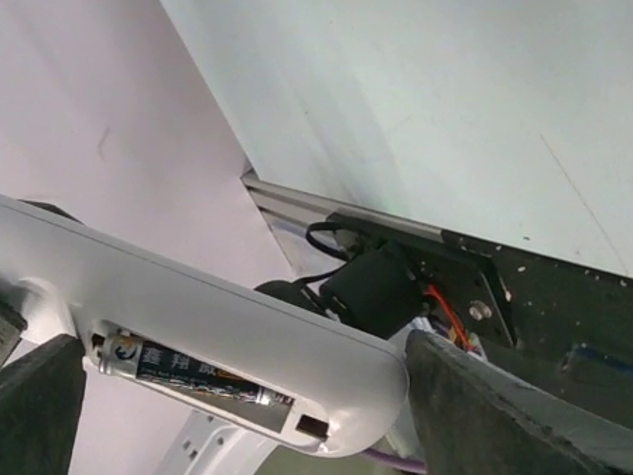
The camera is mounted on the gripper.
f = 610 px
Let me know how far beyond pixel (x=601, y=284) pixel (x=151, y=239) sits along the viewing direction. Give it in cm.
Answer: 38.5 centimetres
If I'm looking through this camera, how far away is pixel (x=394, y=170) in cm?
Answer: 41.0 centimetres
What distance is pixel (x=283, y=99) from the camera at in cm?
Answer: 48.9 centimetres
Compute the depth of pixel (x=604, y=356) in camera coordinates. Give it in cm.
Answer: 33.9 centimetres
